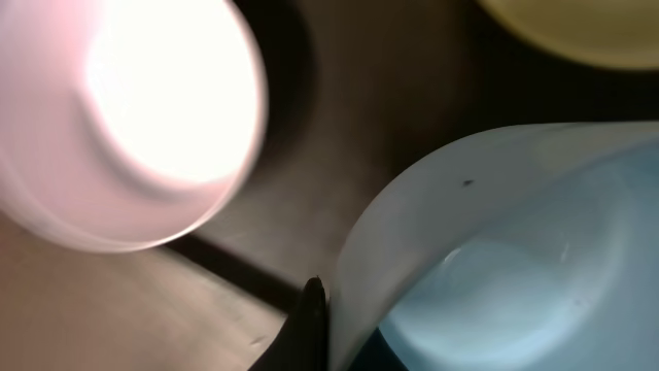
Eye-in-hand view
<question>pixel column 395, row 150 further than 5.2 inches from cam</question>
<answer>yep</answer>
<question>Taking depth into account, what's the distance between pixel column 218, row 264 and pixel column 395, row 150?</question>
<answer>~4 inches</answer>
<question>How far back from the lens is pixel column 125, row 26?</question>
<answer>~6 inches</answer>
<question>What's the depth of pixel column 353, row 180 in this frame?</question>
<answer>~7 inches</answer>
<question>What depth does the camera see pixel column 113, row 97 at?</question>
<answer>~7 inches</answer>
<question>How distant is pixel column 353, row 180 from pixel column 125, row 26?</question>
<answer>~5 inches</answer>
<question>Estimate the camera's range to pixel column 218, row 264.</question>
<answer>~7 inches</answer>
